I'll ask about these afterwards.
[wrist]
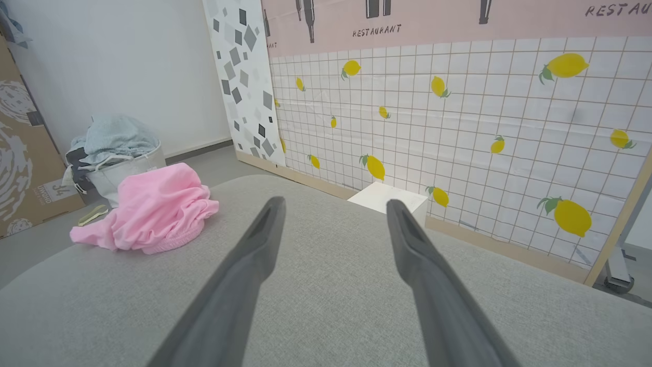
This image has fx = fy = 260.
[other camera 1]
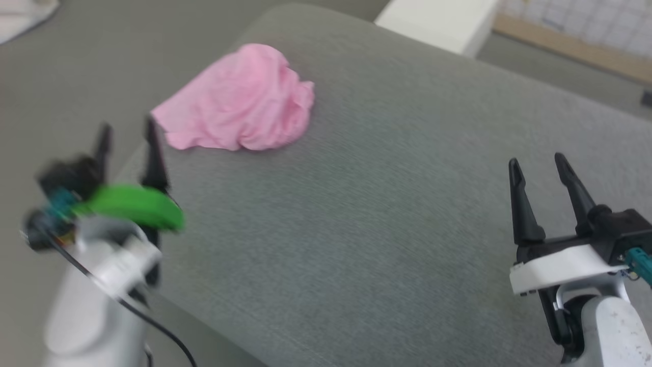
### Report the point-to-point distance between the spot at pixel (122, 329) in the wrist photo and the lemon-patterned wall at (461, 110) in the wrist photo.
80.2 centimetres

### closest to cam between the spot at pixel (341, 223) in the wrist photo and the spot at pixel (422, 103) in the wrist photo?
the spot at pixel (341, 223) in the wrist photo

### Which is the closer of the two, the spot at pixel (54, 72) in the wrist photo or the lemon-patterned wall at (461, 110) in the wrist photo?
the lemon-patterned wall at (461, 110) in the wrist photo

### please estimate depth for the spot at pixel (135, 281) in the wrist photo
31.8 centimetres

